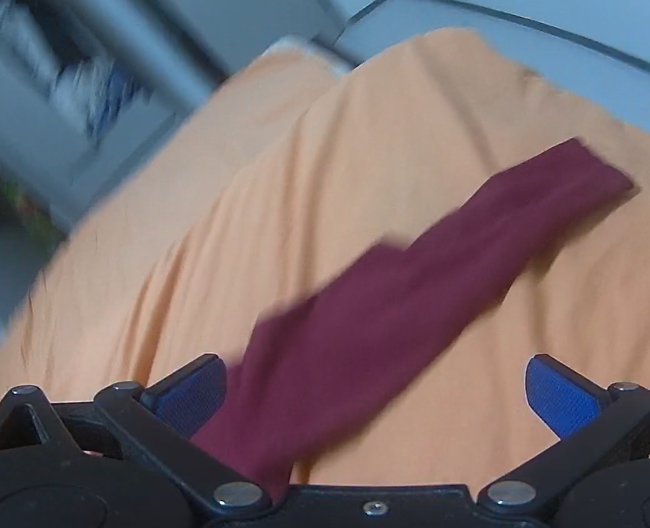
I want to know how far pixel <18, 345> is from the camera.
146.7 cm.

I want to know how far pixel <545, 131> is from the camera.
44.1 cm.

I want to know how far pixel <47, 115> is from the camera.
223.5 cm.

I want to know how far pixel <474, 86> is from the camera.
53.1 cm.

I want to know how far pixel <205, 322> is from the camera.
55.8 cm.

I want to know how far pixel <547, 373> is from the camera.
11.1 cm.

